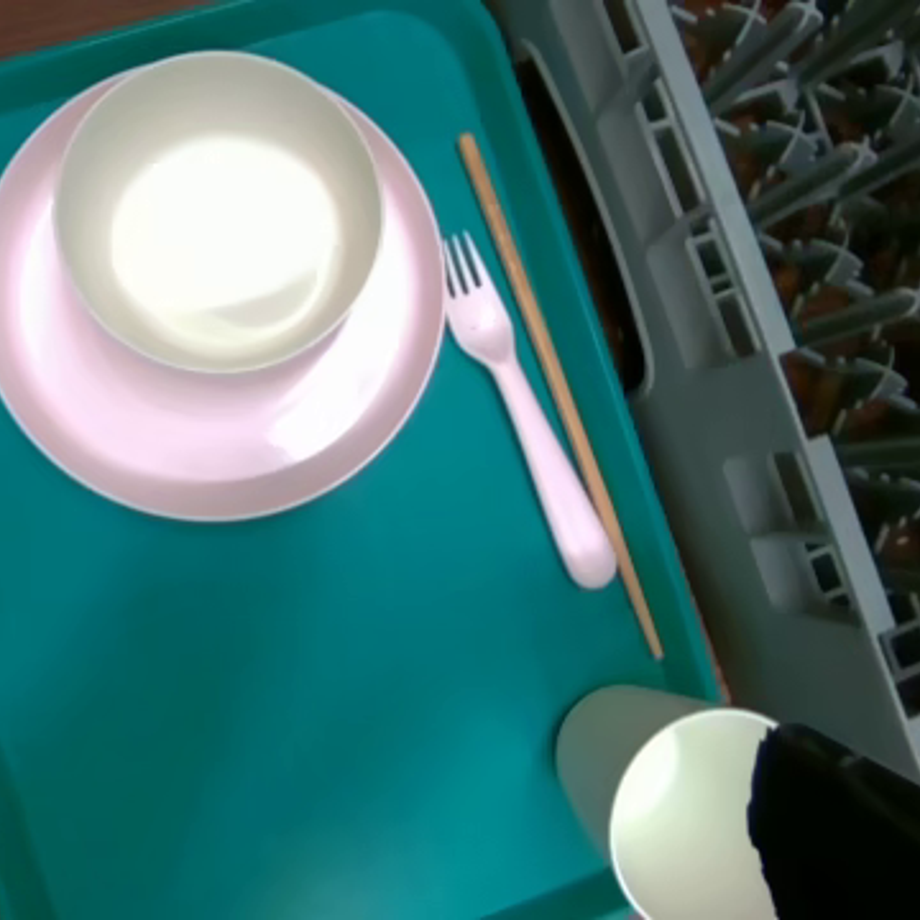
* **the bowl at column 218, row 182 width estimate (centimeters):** 12.6
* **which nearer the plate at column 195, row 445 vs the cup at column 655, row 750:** cup
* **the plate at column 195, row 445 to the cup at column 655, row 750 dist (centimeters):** 20.4
